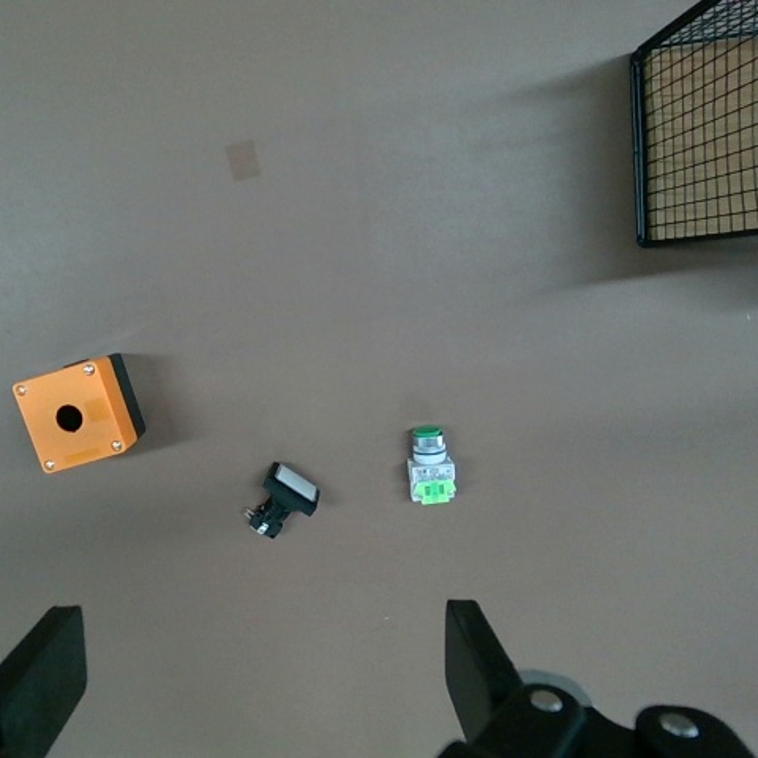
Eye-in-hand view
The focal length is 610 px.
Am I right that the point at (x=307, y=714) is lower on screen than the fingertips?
yes

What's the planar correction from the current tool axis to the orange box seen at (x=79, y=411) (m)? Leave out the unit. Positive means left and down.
[0.168, -0.015]

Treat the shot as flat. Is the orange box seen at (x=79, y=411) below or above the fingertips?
above

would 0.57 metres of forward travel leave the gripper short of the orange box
no

